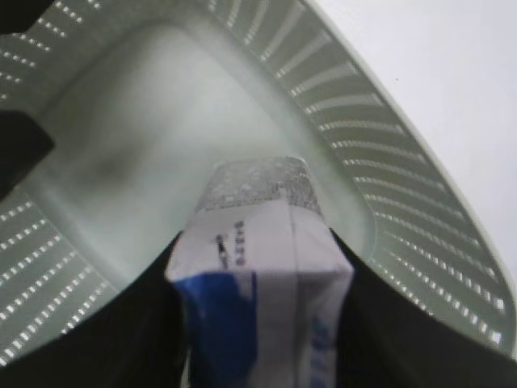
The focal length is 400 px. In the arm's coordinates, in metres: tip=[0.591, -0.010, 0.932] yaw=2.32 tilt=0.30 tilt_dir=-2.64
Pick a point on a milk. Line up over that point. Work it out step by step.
Milk: at (258, 274)
Where the gripper would land: (256, 262)
Gap right in the picture ≈ -0.003 m
Gap up in the picture ≈ 0.011 m, ignoring height (the point only appears below the landing spot because of the viewpoint)
Picture right, in the arm's axes = (cos(yaw), sin(yaw)) = (cos(2.32), sin(2.32)) = (-0.681, 0.732)
Picture up, in the arm's axes = (-sin(yaw), cos(yaw)) = (-0.732, -0.681)
Move = gap right × picture right + gap up × picture up = -0.003 × (-0.681, 0.732) + 0.011 × (-0.732, -0.681) = (-0.006, -0.010) m
New position = tip + move = (0.591, -0.010) + (-0.006, -0.010) = (0.585, -0.020) m
Length of the move = √((-0.006)² + (-0.010)²) = 0.012 m
Lined up already (within 0.02 m)? 0.012 < 0.02, so yes
